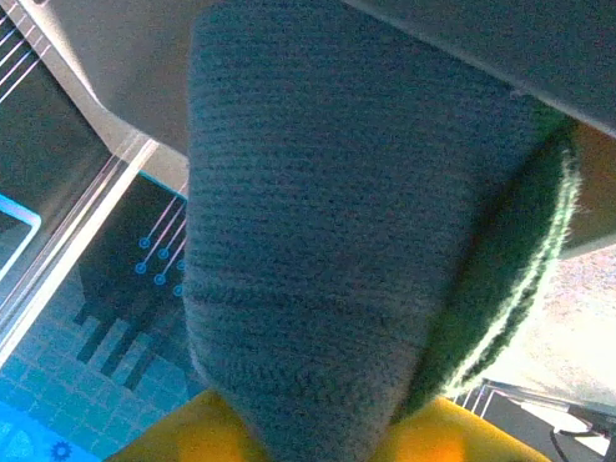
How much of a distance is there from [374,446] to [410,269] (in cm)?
2.5

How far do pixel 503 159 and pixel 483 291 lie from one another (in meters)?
0.020

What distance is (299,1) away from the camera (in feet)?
0.222

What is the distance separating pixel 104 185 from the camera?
0.814 meters

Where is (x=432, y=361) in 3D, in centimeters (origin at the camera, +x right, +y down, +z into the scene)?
(1.9, 1.9, 7.3)

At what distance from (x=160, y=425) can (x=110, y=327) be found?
796 mm

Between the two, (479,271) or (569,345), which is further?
(569,345)

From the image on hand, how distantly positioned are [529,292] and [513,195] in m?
0.015

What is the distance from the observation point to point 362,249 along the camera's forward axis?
69 millimetres

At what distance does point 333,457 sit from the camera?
6.5 centimetres

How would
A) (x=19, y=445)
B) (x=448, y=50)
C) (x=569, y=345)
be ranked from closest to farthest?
(x=448, y=50) < (x=569, y=345) < (x=19, y=445)

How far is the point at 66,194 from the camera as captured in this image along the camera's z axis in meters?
0.754

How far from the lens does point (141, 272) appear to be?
82.3cm

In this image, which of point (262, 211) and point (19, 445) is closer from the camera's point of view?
point (262, 211)

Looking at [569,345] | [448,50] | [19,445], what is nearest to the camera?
[448,50]

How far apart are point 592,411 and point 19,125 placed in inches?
29.64

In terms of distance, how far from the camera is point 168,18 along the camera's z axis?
0.190 m

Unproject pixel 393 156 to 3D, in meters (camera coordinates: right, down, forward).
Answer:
(0.012, -0.010, 0.068)

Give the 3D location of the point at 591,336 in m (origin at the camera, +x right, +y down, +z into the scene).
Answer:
(0.216, 0.080, 0.365)

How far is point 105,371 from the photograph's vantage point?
786 mm

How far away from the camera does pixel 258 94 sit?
69 millimetres
